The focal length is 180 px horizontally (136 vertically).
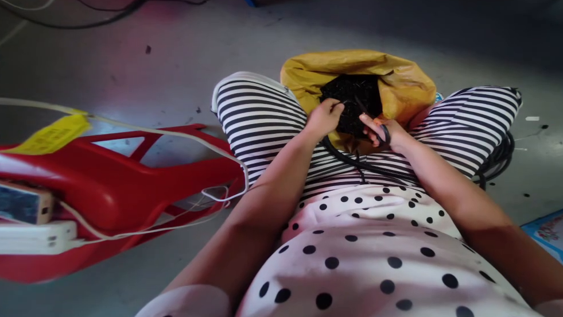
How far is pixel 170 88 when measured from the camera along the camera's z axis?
3.164ft

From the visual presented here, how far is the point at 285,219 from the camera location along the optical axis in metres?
0.319

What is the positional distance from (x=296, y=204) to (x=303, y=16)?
3.129 feet

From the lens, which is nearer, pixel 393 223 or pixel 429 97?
pixel 393 223

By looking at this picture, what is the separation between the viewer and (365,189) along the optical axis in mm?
272

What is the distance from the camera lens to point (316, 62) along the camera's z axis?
0.512 metres

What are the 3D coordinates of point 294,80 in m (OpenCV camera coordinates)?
(0.033, -0.307, 0.545)

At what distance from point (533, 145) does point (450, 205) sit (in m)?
1.024

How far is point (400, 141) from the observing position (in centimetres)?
30.3

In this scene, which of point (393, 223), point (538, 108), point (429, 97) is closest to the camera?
point (393, 223)

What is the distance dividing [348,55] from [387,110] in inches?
9.63

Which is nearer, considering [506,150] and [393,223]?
[393,223]

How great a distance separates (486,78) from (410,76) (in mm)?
569

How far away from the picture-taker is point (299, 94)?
552 mm

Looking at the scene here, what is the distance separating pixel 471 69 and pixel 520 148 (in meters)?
0.587

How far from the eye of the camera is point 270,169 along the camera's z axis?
335 mm

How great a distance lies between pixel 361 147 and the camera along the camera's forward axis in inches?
22.55

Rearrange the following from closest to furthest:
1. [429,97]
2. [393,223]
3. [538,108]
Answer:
[393,223]
[429,97]
[538,108]

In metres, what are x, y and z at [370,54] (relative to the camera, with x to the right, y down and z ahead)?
(0.238, -0.397, 0.438)

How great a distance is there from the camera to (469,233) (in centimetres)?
21.4

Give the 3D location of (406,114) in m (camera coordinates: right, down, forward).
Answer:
(0.363, -0.175, 0.454)

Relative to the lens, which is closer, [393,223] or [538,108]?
[393,223]

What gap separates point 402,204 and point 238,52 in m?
0.988
